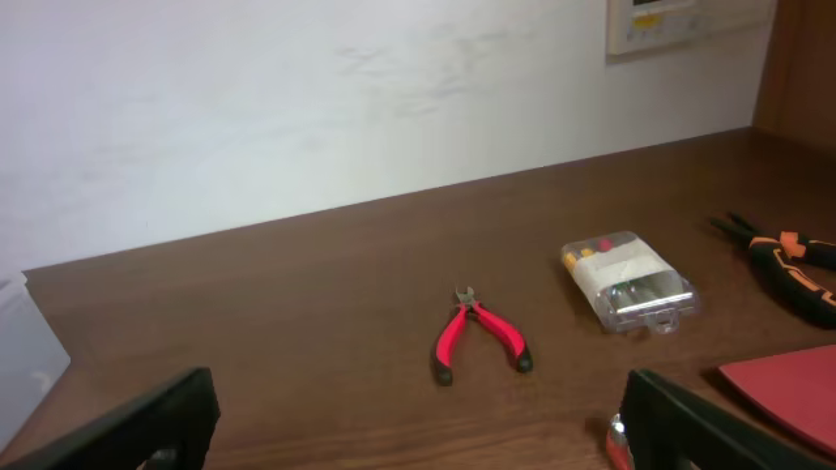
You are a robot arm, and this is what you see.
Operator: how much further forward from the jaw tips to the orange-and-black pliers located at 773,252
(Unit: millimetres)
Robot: 242 mm
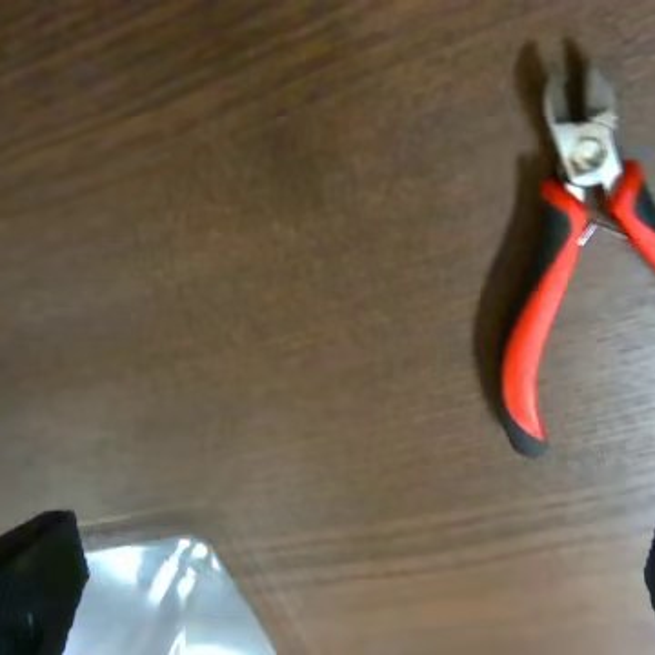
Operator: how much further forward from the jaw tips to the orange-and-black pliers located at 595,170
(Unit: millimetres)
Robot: 76 mm
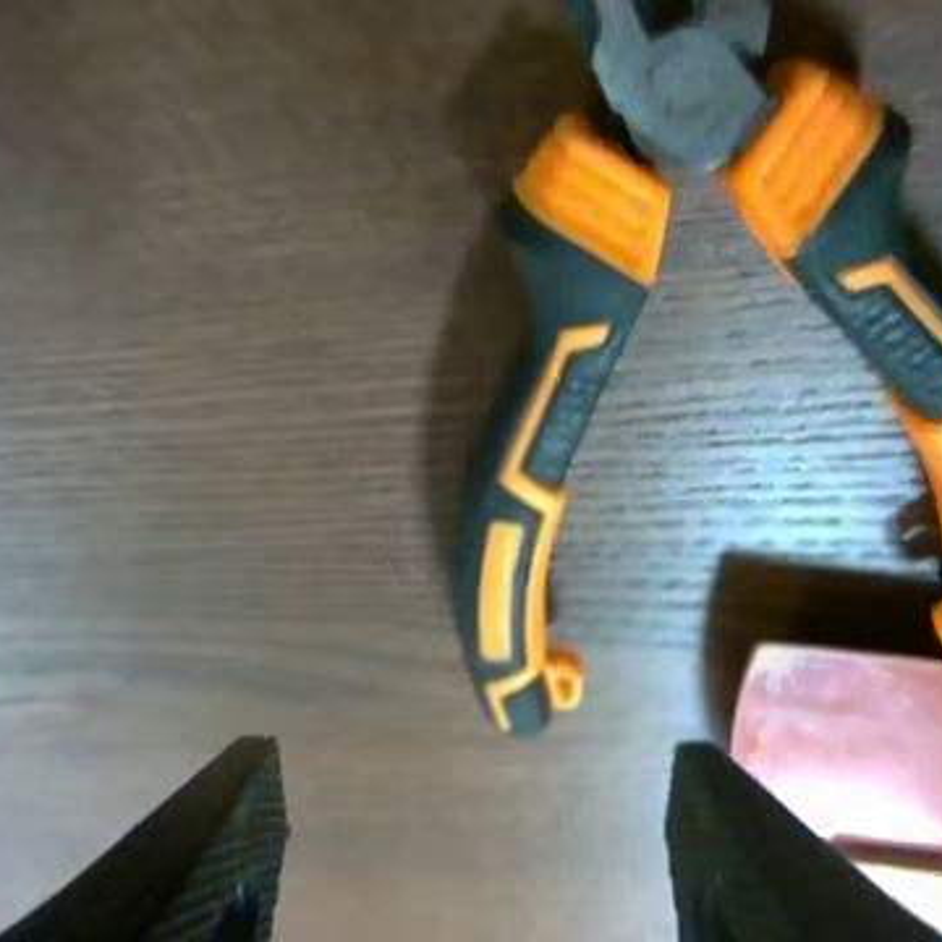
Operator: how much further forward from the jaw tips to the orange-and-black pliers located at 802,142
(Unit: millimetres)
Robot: 33 mm
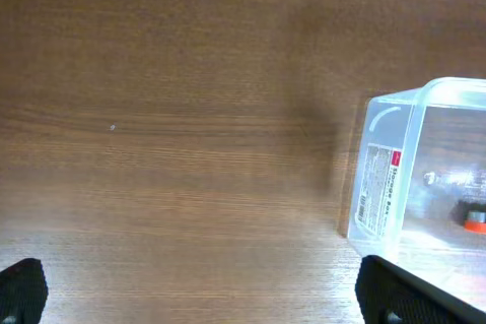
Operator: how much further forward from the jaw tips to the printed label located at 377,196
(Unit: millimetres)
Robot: 179 mm
